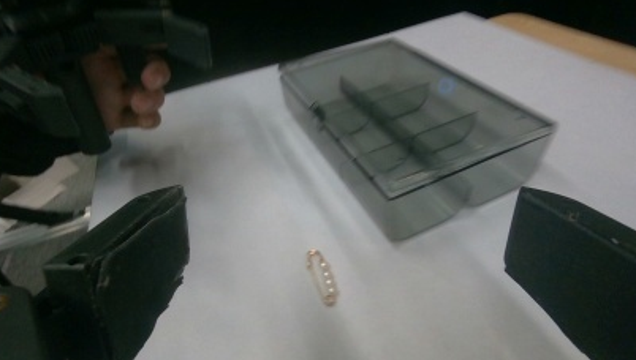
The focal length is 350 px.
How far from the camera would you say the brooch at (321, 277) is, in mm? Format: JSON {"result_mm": 208}
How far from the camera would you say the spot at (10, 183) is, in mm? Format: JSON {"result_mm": 1356}
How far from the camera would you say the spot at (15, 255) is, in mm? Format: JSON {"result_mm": 1118}
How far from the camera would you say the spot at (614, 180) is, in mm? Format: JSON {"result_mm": 239}
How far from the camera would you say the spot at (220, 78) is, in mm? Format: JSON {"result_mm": 455}
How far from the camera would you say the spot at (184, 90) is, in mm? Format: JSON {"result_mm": 419}
